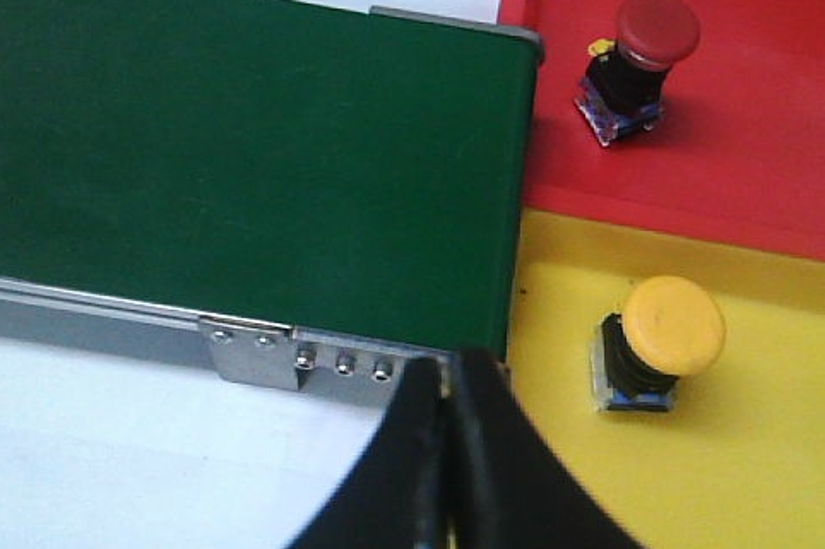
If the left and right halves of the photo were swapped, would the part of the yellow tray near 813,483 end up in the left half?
yes
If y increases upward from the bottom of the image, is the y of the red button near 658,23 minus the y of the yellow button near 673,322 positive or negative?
positive
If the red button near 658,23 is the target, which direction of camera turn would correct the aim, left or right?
right
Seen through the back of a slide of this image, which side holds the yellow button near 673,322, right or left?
left
